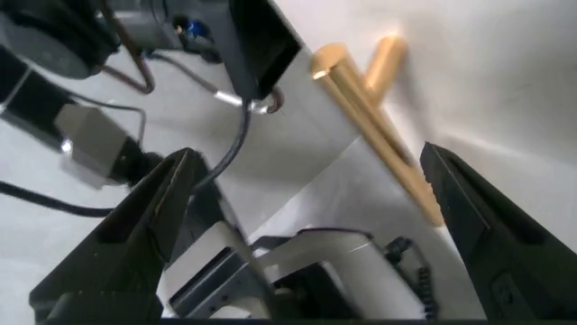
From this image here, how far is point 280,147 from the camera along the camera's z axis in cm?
86.3

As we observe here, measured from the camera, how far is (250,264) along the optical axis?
0.453m

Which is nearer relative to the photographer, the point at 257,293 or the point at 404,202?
the point at 257,293

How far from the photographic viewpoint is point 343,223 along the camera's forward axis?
0.883 metres

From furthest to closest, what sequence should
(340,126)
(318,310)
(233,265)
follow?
(340,126) → (318,310) → (233,265)

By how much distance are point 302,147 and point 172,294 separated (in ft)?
1.810

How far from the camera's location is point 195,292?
44.5 cm

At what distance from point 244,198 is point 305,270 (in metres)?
0.368

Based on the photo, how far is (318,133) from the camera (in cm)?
87.6

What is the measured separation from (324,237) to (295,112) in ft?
1.099

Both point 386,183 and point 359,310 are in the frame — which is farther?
point 386,183

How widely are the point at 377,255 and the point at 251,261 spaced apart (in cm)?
29.4

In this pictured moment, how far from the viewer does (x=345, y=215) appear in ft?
2.920

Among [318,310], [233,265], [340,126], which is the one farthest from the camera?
[340,126]

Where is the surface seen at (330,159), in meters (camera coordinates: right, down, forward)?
(0.140, -0.005, 0.968)

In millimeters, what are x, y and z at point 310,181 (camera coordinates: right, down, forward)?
(79, 69, 1013)

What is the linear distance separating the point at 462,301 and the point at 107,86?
2.917 ft

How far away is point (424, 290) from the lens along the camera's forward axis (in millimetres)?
582

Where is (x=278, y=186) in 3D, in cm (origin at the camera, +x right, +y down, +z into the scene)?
(-3.1, 8.3, 96.9)

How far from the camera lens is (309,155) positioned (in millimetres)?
925

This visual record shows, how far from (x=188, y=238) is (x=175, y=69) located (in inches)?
13.86

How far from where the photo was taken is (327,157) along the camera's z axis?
95.6 cm

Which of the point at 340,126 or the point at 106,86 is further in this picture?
the point at 340,126
